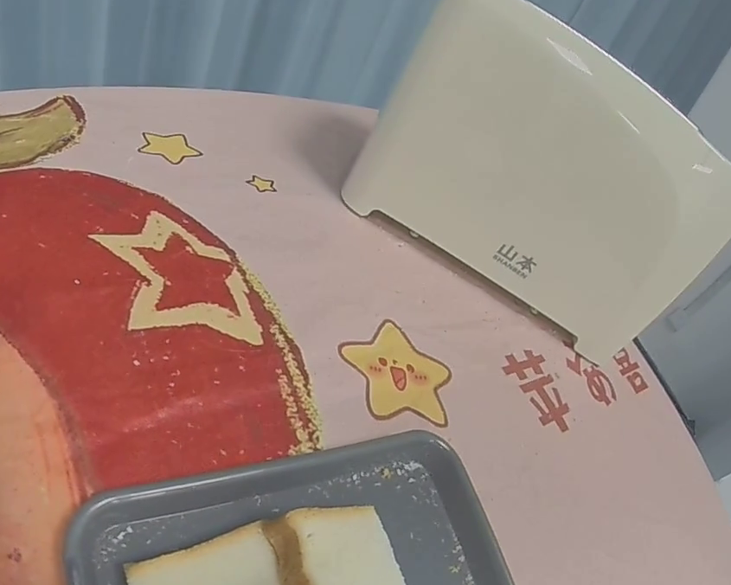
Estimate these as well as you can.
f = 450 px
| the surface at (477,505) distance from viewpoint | 18.2 cm |
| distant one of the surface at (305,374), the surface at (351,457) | the surface at (305,374) |
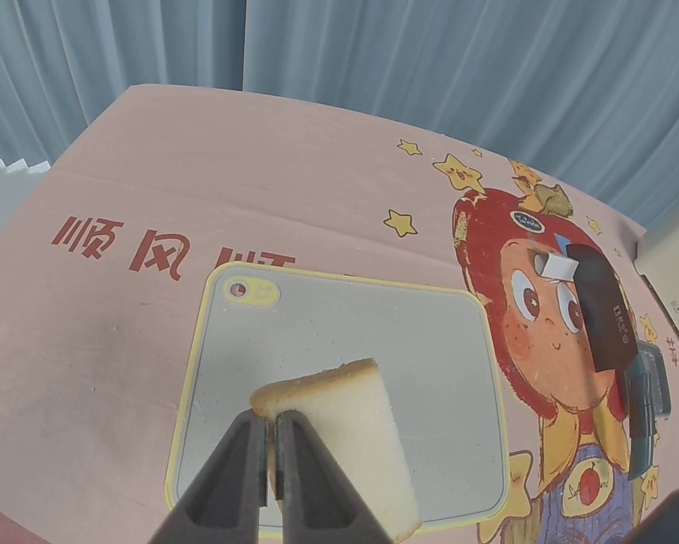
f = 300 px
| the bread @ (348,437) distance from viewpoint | 8.9 cm |
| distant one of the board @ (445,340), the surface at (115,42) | the surface at (115,42) |
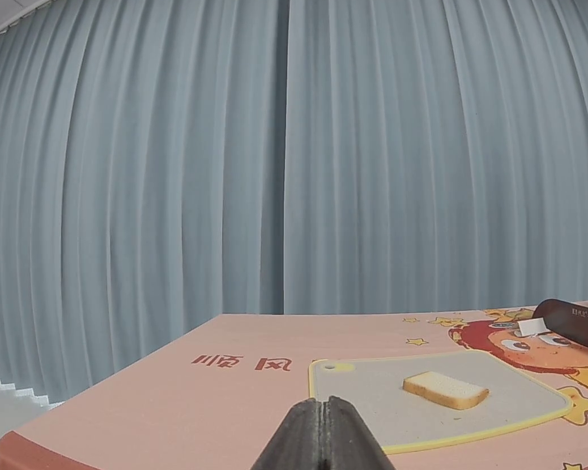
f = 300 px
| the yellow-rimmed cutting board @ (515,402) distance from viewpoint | 21.7 cm |
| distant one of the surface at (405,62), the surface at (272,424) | the surface at (405,62) |
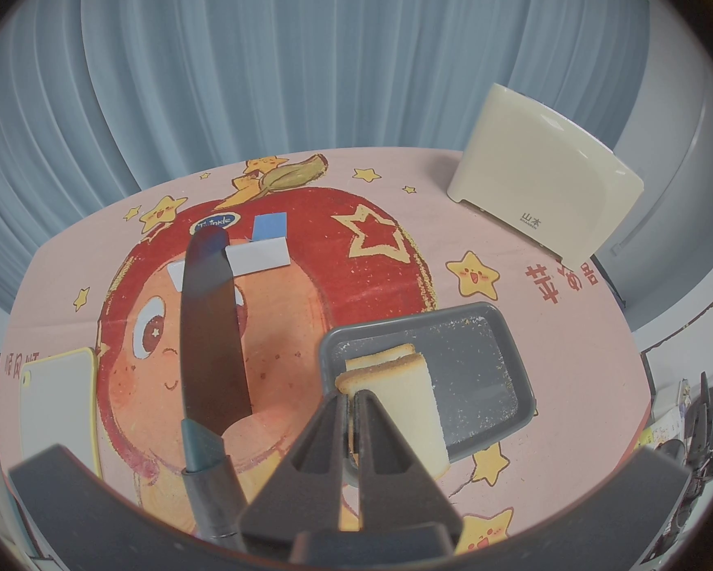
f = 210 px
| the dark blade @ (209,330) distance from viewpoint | 11.3 cm |
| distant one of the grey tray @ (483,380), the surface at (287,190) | the surface at (287,190) |
